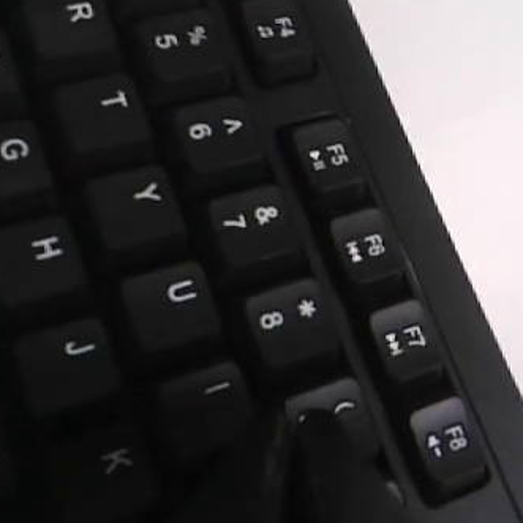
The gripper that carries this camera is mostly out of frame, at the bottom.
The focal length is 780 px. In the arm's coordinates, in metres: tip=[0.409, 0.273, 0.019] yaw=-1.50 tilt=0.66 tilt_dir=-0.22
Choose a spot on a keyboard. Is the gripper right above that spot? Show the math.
Keyboard: pixel (106, 207)
Where the gripper would land: (277, 508)
Offset right in the picture ~ -0.033 m
Offset up in the picture ~ 0.050 m
Picture right, in the arm's axes = (cos(yaw), sin(yaw)) = (cos(-1.50), sin(-1.50)) = (0.071, -0.997)
Picture up, in the arm's axes = (-sin(yaw), cos(yaw)) = (0.997, 0.071)
Move = offset right * picture right + offset up * picture up = -0.033 * (0.071, -0.997) + 0.050 * (0.997, 0.071) = (0.048, 0.036) m
New position = tip + move = (0.409, 0.273) + (0.048, 0.036) = (0.457, 0.309) m
Distance to move = sqrt(0.048**2 + 0.036**2) = 0.060 m
Lined up (within 0.02 m)? 0.060 >= 0.02, so no
